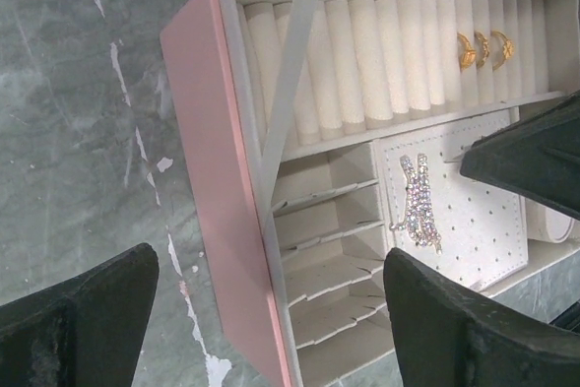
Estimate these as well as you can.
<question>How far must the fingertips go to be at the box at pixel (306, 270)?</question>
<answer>about 6.6cm</answer>
